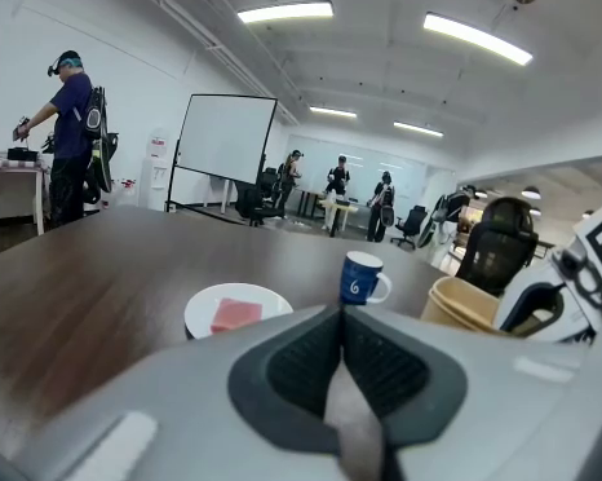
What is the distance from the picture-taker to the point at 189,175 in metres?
3.492

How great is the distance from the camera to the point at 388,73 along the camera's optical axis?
3.131 m

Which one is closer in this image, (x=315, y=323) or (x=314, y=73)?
(x=315, y=323)

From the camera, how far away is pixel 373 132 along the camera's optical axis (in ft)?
16.514

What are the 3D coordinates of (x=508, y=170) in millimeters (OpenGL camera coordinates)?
(4397, 1369, -2542)

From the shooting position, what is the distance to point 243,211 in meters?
2.801

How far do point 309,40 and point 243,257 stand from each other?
4702 millimetres

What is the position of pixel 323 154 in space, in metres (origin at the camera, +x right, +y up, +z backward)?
(0.655, 2.682, -5.653)

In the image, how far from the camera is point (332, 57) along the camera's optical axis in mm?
3185

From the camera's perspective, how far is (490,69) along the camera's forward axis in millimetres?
1617

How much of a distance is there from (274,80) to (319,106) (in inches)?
57.17

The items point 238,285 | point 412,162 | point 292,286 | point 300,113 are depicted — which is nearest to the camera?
point 238,285

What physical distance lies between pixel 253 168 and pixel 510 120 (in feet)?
17.424

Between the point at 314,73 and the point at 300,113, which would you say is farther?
the point at 300,113

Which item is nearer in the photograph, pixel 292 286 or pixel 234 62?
pixel 292 286

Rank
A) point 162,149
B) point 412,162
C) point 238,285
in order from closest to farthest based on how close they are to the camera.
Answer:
point 238,285
point 162,149
point 412,162

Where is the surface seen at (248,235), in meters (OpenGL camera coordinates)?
(-0.177, 0.013, -0.663)

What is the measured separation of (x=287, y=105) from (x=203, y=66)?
295.9cm

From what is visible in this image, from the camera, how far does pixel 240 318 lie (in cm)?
26.2

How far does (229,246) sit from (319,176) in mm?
5728

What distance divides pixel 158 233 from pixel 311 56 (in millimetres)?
5099

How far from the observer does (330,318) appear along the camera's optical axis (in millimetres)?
102

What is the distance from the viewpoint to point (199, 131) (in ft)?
6.676
